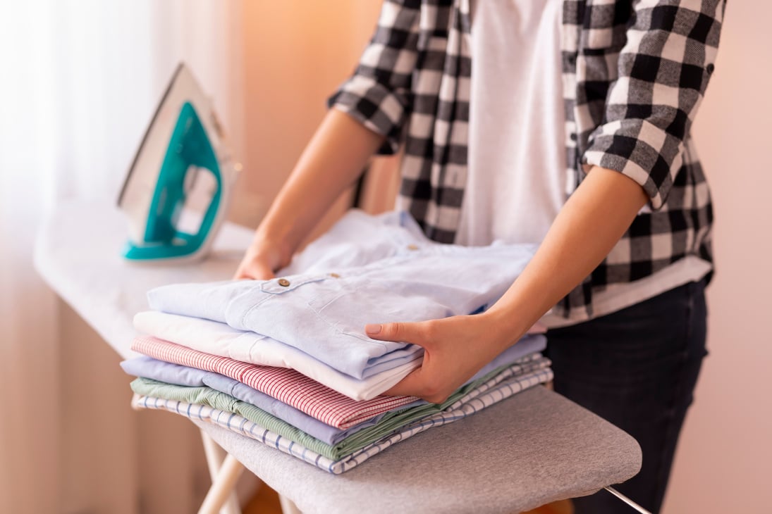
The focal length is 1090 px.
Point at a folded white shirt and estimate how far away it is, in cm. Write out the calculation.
Location: (289, 354)
Edge pixels: (135, 324), (542, 348)
Span in pixels = √((542 - 135)² + (348 - 324)²) = 408 px
Actual span ≈ 41.7 cm
Distance = focal length · actual span / span in pixels = 1090 · 41.7 / 408 = 111.4 cm
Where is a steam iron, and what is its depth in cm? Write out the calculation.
Location: (178, 177)
Edge pixels: (163, 259), (189, 70)
Span in pixels = √((189 - 163)² + (259 - 70)²) = 191 px
Actual span ≈ 30.1 cm
Distance = focal length · actual span / span in pixels = 1090 · 30.1 / 191 = 171.8 cm
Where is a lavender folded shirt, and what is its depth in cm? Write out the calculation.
Location: (284, 409)
Edge pixels: (127, 372), (543, 348)
Span in pixels = √((543 - 127)² + (372 - 348)²) = 417 px
Actual span ≈ 44.0 cm
Distance = focal length · actual span / span in pixels = 1090 · 44.0 / 417 = 115.0 cm
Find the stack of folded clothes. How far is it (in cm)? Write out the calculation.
Location: (326, 347)
Edge pixels: (131, 374), (542, 337)
Span in pixels = √((542 - 131)² + (374 - 337)²) = 413 px
Actual span ≈ 43.5 cm
Distance = focal length · actual span / span in pixels = 1090 · 43.5 / 413 = 114.8 cm
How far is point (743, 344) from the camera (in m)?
2.092
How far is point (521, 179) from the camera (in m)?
1.446
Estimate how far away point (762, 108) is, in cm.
198.2
